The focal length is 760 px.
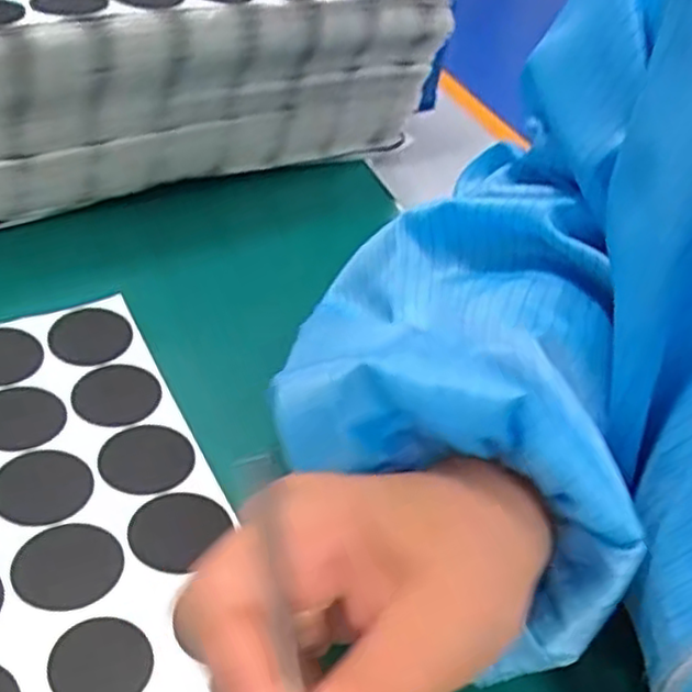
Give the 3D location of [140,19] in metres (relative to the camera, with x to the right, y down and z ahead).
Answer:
(-0.093, -0.143, 0.361)

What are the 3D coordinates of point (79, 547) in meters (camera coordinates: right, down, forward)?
(-0.087, 0.065, 0.237)

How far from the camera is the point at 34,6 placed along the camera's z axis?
35.3cm

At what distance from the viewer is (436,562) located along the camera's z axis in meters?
0.172

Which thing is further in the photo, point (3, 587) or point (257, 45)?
point (257, 45)

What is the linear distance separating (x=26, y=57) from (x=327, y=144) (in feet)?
0.619

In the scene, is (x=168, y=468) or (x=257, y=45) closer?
(x=168, y=468)

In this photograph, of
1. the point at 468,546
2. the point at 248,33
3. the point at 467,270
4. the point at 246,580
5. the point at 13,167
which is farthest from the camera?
the point at 248,33

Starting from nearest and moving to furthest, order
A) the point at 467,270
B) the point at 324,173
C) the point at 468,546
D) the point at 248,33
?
the point at 468,546 < the point at 467,270 < the point at 248,33 < the point at 324,173

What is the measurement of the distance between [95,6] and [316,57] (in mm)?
121

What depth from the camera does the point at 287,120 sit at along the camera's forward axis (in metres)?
0.448

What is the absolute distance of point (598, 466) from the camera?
20.5 centimetres

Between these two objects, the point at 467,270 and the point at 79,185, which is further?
the point at 79,185

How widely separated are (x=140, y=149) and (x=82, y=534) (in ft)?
0.734

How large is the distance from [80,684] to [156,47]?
0.945 ft

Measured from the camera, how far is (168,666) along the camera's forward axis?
0.208 m

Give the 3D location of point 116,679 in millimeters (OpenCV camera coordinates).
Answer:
(-65, 95, 203)

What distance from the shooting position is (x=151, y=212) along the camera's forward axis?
419mm

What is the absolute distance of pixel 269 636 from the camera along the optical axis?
0.147 meters

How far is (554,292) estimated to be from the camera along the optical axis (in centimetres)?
27.4

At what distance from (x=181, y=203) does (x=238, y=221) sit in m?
0.033

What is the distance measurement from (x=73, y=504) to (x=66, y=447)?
3.0cm

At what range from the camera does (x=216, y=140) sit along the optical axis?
426 millimetres
